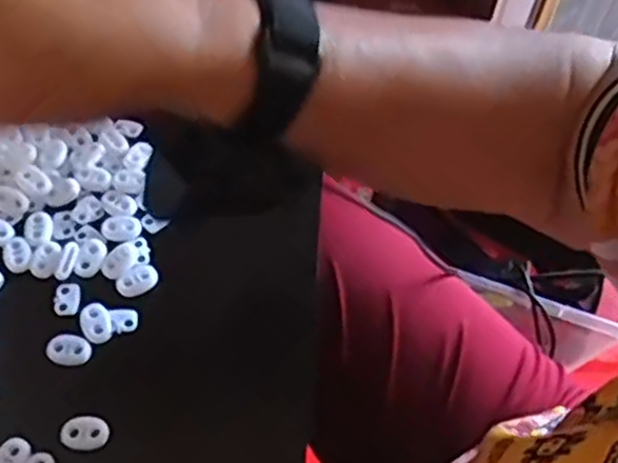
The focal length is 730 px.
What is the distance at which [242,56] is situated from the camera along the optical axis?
25.9cm

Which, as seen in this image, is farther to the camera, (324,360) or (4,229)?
(324,360)

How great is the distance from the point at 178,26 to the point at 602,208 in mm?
182

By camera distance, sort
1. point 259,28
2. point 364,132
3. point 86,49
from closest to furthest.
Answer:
point 86,49 < point 259,28 < point 364,132

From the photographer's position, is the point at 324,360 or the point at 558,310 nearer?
the point at 324,360

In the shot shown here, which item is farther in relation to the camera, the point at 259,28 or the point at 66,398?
the point at 66,398

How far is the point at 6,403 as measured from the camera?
36.1 cm

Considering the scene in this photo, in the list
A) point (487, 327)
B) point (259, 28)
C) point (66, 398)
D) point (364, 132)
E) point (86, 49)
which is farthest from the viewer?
point (487, 327)

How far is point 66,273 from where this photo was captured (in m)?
0.40

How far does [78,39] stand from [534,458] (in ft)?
0.71

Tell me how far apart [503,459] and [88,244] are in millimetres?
245

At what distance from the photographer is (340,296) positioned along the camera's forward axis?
0.47 m

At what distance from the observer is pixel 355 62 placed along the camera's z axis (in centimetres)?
28.4

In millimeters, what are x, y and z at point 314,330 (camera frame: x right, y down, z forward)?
(3, 64, 469)

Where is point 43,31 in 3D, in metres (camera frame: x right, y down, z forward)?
(-0.084, -0.064, 0.227)

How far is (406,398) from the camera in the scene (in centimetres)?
47.5

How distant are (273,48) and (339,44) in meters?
0.03

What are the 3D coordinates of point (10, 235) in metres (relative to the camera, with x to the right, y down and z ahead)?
(-0.172, 0.002, 0.408)

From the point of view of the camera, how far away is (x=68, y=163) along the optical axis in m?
0.43

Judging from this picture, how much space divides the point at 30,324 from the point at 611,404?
284 mm

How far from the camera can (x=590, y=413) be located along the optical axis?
304 mm

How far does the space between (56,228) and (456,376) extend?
10.74 inches

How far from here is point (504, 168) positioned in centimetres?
34.4
